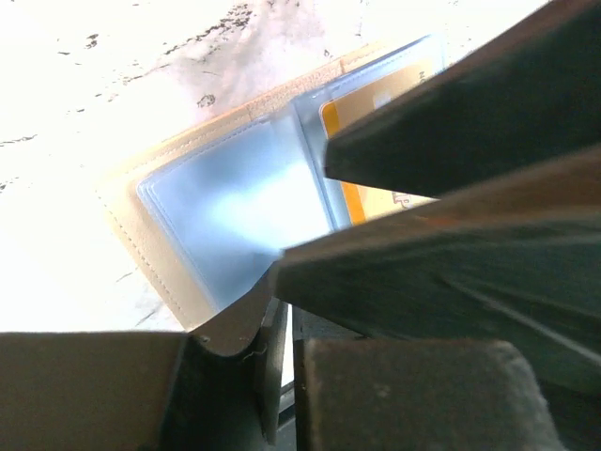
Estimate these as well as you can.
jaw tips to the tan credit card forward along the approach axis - 3.5 centimetres
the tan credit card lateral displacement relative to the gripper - right 3.6 centimetres
